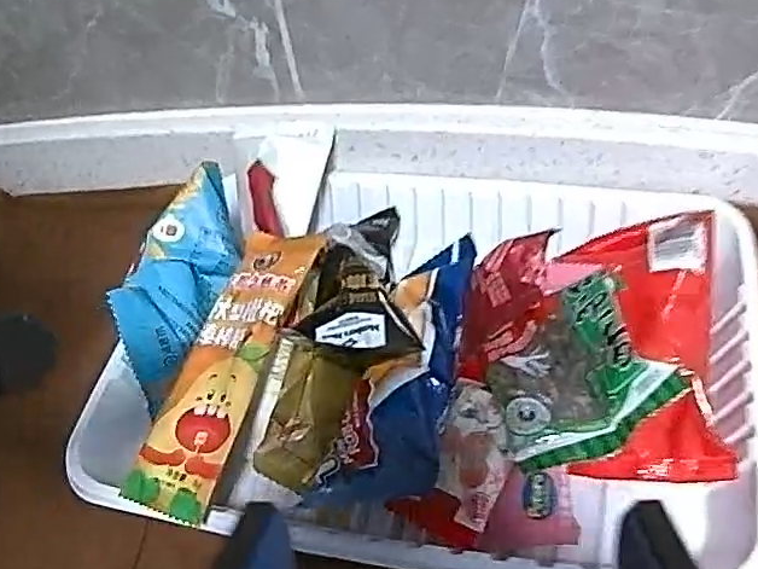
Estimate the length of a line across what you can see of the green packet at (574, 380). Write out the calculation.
Actual size ≈ 5.3 cm
Endpoints: (505, 432), (629, 340)
Apparent size = √((629 − 505)² + (432 − 340)²) = 154 px
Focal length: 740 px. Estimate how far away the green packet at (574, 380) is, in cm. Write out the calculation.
Distance from the camera = focal length × actual size / apparent size = 740 × 5.3 / 154 = 25.5 cm
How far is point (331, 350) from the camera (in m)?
0.267
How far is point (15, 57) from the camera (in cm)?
36.0
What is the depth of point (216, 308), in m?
0.291
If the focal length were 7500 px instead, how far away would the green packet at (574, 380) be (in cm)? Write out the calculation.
Distance from the camera = focal length × actual size / apparent size = 7500 × 5.3 / 154 = 258.1 cm
